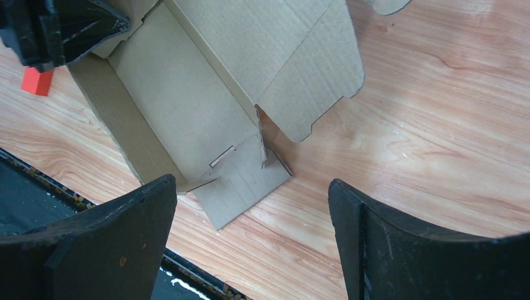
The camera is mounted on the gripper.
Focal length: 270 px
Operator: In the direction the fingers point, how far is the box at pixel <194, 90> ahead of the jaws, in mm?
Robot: around 128 mm
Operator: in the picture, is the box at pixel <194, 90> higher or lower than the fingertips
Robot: higher
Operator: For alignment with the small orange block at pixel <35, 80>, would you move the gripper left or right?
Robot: left
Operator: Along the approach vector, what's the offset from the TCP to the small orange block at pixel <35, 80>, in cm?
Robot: around 16.8 cm
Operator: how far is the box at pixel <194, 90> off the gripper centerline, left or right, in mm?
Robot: left 61 mm
